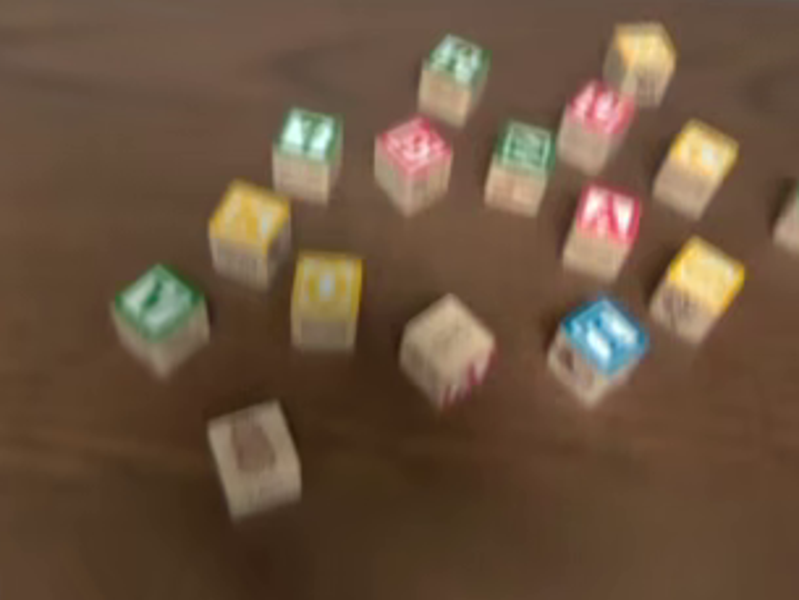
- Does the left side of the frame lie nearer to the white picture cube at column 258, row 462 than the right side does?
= yes
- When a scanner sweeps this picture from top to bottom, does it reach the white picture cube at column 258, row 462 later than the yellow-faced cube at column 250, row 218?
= yes
